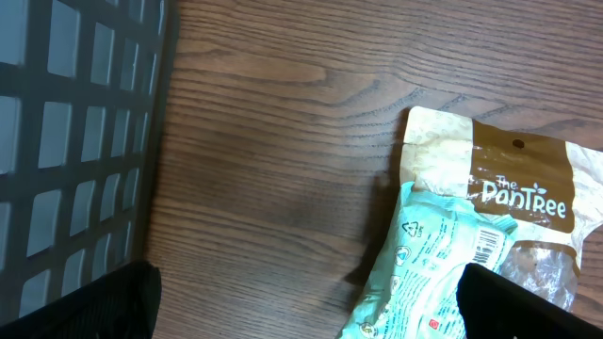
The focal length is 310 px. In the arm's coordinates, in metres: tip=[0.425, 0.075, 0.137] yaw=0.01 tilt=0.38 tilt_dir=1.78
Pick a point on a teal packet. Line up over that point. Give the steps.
Teal packet: pixel (443, 236)
Where the gripper would land: (315, 198)
Gap right in the picture ≈ 0.078 m
Gap up in the picture ≈ -0.012 m
Picture right, in the arm's axes = (cos(yaw), sin(yaw)) = (cos(0.01), sin(0.01)) = (1.000, 0.010)
Picture up, in the arm's axes = (-sin(yaw), cos(yaw)) = (-0.010, 1.000)
Move = gap right · picture right + gap up · picture up = 0.078 · (1.000, 0.010) + (-0.012) · (-0.010, 1.000) = (0.078, -0.011) m
Target = tip + move = (0.425, 0.075) + (0.078, -0.011) = (0.503, 0.064) m
Length of the move = √(0.078² + (-0.011)²) = 0.079 m
Lined up to begin with (within 0.02 m)? 0.079 ≥ 0.02, so no
